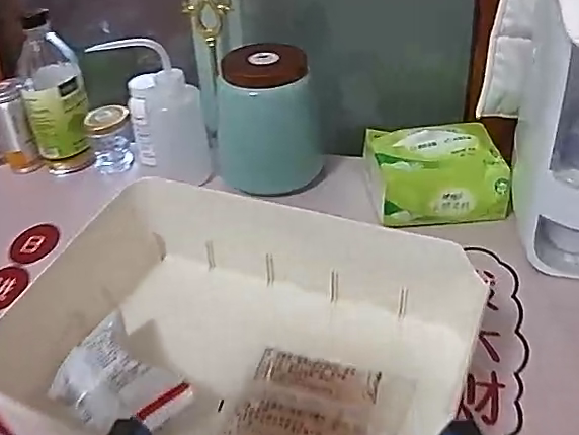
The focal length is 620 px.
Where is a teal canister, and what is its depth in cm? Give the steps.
Position in the image: (266, 120)
Edges: (216, 125), (317, 115)
Size in pixels = sqrt((317 - 216)^2 + (125 - 115)^2) = 101 px
Real size ≈ 10.2 cm
Distance from the camera = focal length * real size / size in pixels = 620 * 10.2 / 101 = 62.6 cm
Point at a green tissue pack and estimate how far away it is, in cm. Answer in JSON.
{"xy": [433, 171], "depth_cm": 56.4}
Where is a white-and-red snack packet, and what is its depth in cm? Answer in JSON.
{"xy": [115, 372], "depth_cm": 42.1}
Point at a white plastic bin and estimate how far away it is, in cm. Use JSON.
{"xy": [393, 271], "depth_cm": 48.1}
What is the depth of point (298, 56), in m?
0.59
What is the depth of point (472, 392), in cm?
45.3
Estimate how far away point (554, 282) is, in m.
0.53
